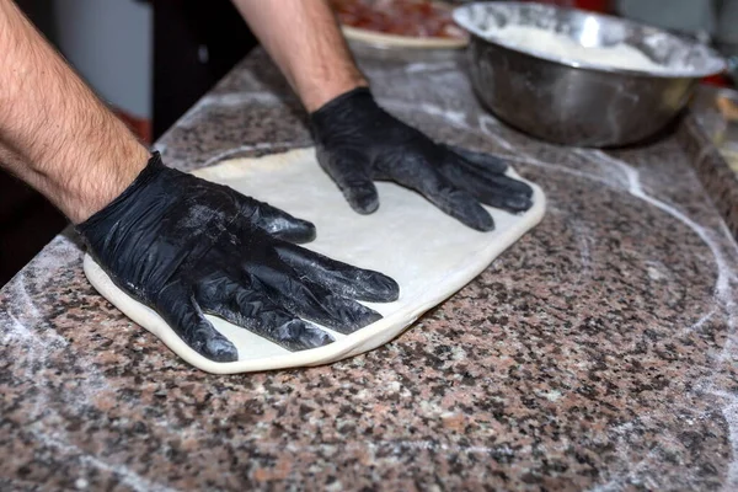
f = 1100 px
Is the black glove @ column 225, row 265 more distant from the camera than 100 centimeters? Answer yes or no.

no

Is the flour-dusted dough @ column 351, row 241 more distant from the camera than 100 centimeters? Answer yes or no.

no

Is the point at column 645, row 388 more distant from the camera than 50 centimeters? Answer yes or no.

yes

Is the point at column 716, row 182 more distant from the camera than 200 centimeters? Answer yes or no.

no

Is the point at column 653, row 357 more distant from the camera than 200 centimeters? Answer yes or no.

no

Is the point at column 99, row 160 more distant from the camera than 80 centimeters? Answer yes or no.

no

